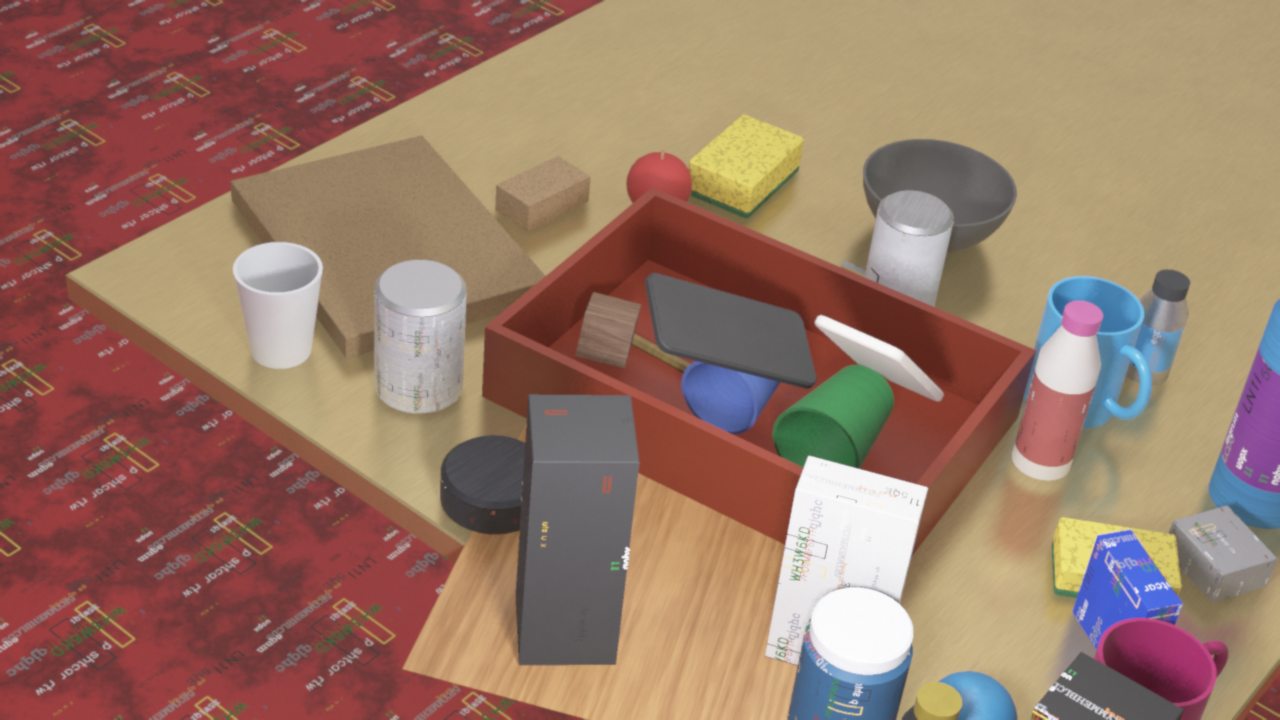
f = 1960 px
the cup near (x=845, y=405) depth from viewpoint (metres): 1.56
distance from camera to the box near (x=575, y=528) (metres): 1.33
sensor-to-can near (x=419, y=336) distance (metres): 1.56
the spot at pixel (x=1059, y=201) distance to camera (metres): 1.95
